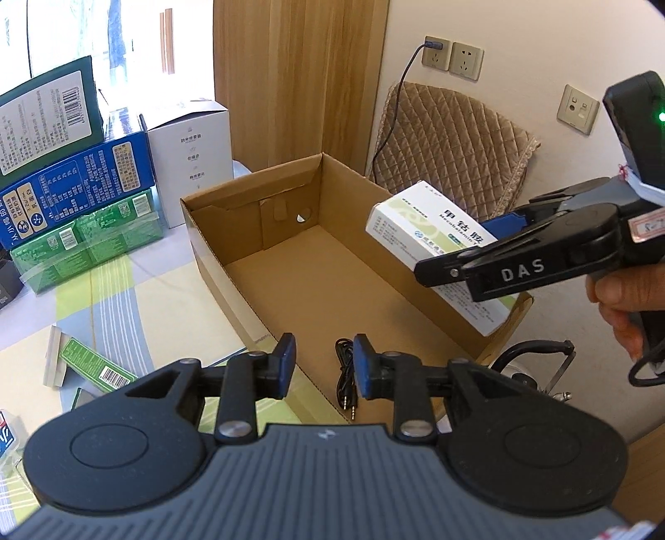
- what depth is point [257, 272] at
1) 442 mm
2) 915 mm
- 1
- Quick one: point [528, 187] nearer the lens than point [107, 191]?
1) No
2) Yes
- 1
- Could you estimate how far point [417, 421] is from the camera?
1) 136 mm
2) 28 mm
3) 62 mm
- 3
- Where along the depth axis is point [154, 296], counting from the camera?
1) 657 mm
2) 395 mm
- 2
- How far off is point [251, 291] from whoever took this picture?
1) 897 mm
2) 415 mm
3) 192 mm
- 2
